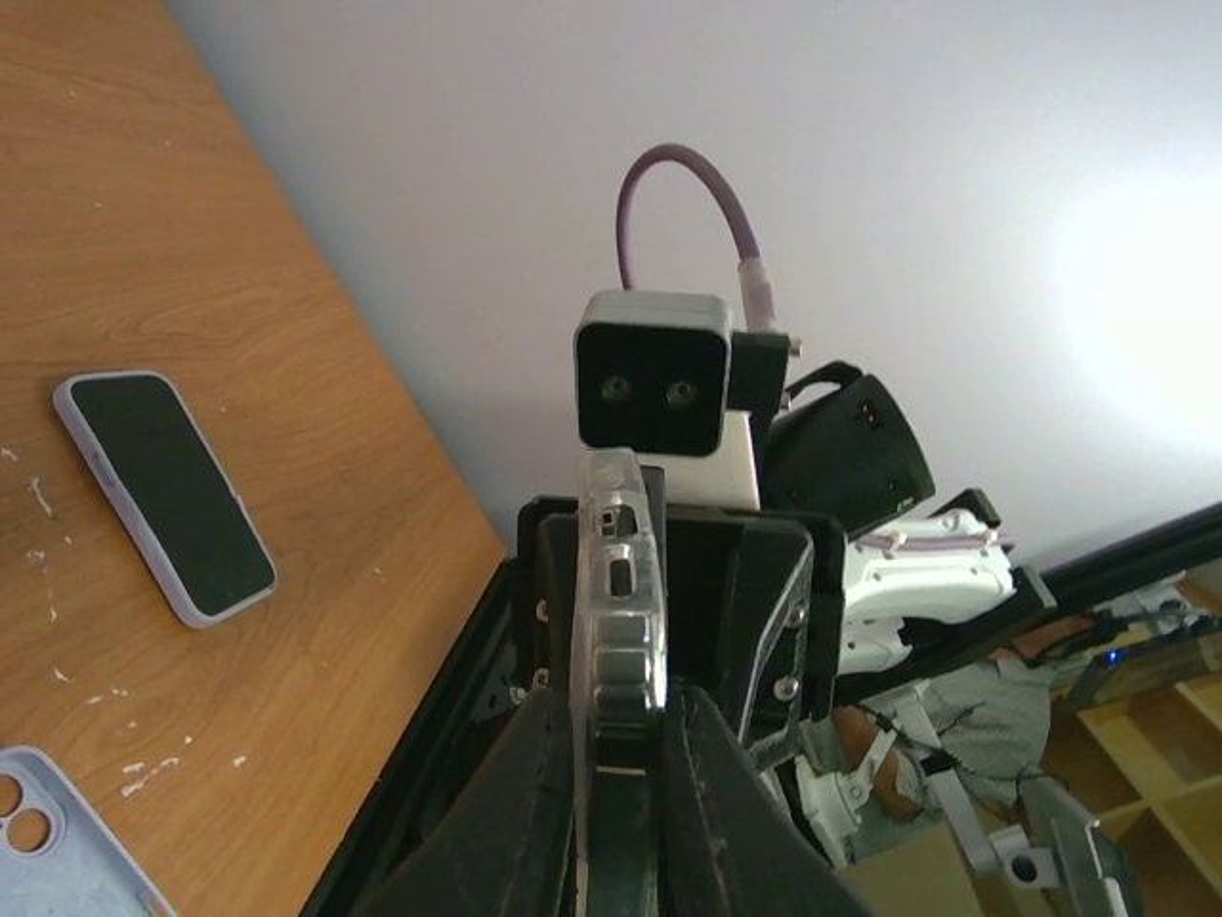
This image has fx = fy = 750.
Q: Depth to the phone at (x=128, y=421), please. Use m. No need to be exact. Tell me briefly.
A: The phone at (x=128, y=421) is at a depth of 0.41 m.
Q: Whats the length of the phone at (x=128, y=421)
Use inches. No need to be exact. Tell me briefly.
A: Taking its longest dimension, the phone at (x=128, y=421) measures about 6 in.
